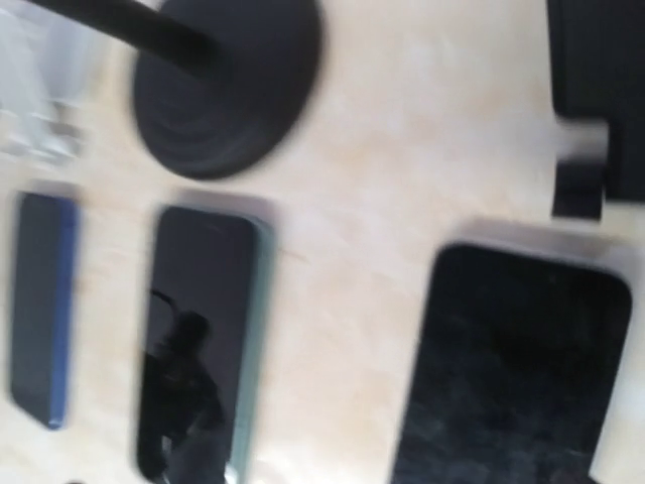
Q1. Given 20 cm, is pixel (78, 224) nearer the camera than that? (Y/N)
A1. N

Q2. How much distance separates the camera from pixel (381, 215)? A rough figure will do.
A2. 20 cm

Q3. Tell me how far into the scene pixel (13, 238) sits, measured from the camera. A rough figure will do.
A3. 31 cm

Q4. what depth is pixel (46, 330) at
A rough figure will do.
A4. 29 cm

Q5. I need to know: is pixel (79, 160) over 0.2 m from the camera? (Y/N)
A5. Y

